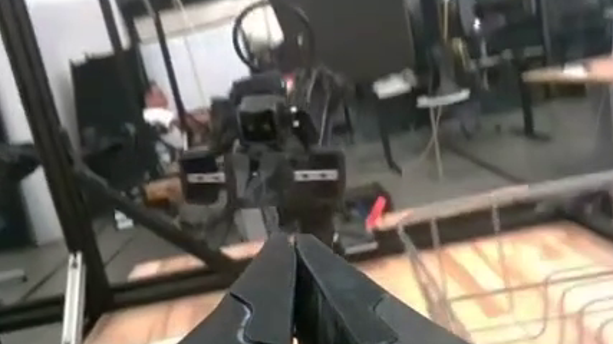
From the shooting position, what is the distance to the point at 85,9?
3343 mm

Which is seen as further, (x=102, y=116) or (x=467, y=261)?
(x=102, y=116)

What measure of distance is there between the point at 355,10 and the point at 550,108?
1.777 meters

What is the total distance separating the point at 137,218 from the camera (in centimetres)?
68.9

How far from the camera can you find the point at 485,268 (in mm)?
636

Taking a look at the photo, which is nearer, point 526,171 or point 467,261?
point 467,261

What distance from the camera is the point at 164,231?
698 mm

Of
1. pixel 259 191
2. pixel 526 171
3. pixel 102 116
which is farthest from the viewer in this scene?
pixel 526 171

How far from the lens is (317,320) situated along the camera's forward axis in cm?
7.9

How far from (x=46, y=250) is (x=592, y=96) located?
179.58 inches

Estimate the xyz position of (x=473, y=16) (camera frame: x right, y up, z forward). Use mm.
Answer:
(1304, 1231, 3840)

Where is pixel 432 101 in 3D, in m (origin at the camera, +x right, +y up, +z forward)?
(1.016, 0.578, 3.931)

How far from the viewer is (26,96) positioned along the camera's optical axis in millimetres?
634

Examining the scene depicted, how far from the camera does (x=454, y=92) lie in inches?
154.18

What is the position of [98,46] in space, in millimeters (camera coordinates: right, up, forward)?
(-1561, 942, 3373)

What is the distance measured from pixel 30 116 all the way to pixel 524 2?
4.035 meters

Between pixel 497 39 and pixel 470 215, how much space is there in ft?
11.550

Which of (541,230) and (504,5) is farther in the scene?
(504,5)

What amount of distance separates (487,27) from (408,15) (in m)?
0.634

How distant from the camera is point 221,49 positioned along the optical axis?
363.6cm

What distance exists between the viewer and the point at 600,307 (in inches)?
20.00

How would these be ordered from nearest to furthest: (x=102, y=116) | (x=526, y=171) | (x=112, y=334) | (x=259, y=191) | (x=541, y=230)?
(x=259, y=191) → (x=112, y=334) → (x=541, y=230) → (x=102, y=116) → (x=526, y=171)

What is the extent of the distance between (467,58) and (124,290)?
368.5 centimetres
